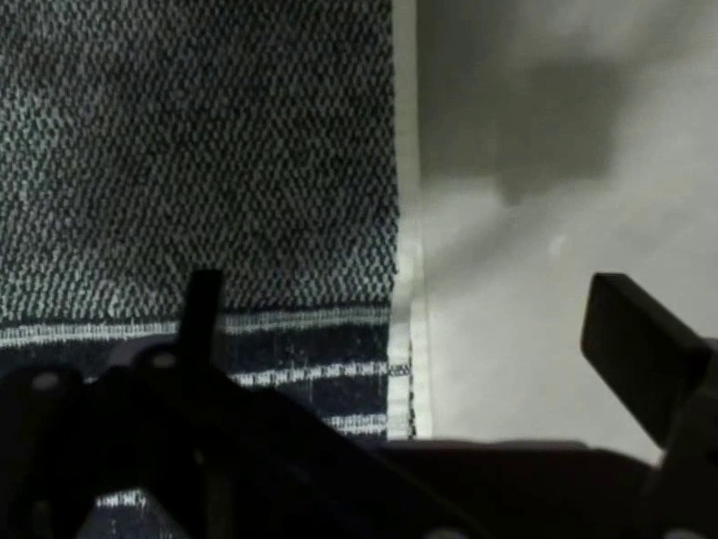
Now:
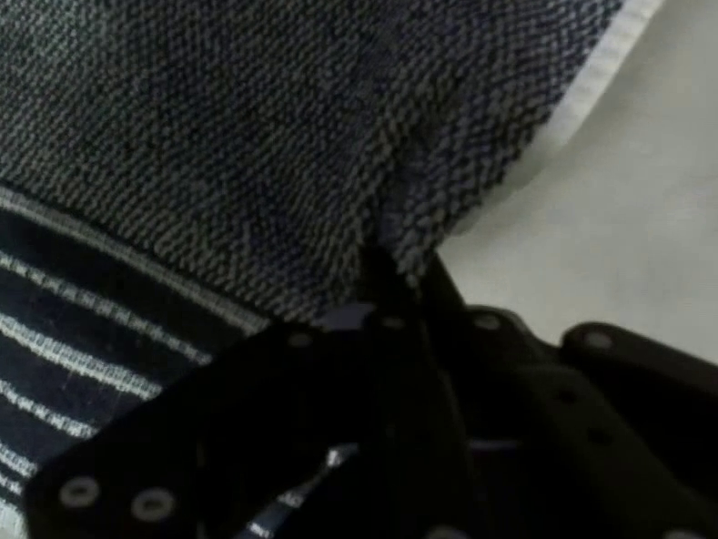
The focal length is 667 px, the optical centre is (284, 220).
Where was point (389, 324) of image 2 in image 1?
on the gripper
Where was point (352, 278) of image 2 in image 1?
moved
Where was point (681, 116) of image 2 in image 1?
out of view
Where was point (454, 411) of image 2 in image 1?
on the gripper
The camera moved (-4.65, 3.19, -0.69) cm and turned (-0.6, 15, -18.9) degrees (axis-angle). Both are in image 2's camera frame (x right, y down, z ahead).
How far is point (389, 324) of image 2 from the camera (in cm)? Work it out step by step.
Same point in image 1: it moves with the camera, so can't triangulate
Depth ≈ 12.7 cm
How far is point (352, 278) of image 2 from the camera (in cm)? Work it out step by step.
Same point in image 1: it moved, so can't triangulate
Depth ≈ 16.3 cm
